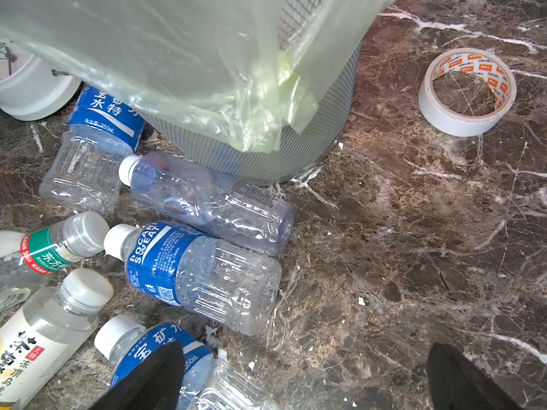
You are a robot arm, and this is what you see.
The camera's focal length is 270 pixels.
Tell me whether the tape roll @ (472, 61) is above or below the gripper axis in the wrist view, and how far. Tell me briefly. -> Approximately 8.9 centimetres up.
How far left/right must the TCP travel to sit in line with the tape roll? Tell me briefly. -> 19.5 centimetres right, more or less.
How much should the claw move across and up or down to aim at the clock? Use a full sentence. -> Move 32.8 centimetres left and 7.0 centimetres up to align with the clock.
In which direction and by how much should the end effector translate sideways to align with the blue-labelled bottle @ (185, 268)? Tell me briefly. -> It comes to 9.3 centimetres left.
Tell me the along-axis distance from the gripper's tips to the tape roll. Tell me briefly. -> Approx. 27.5 centimetres.
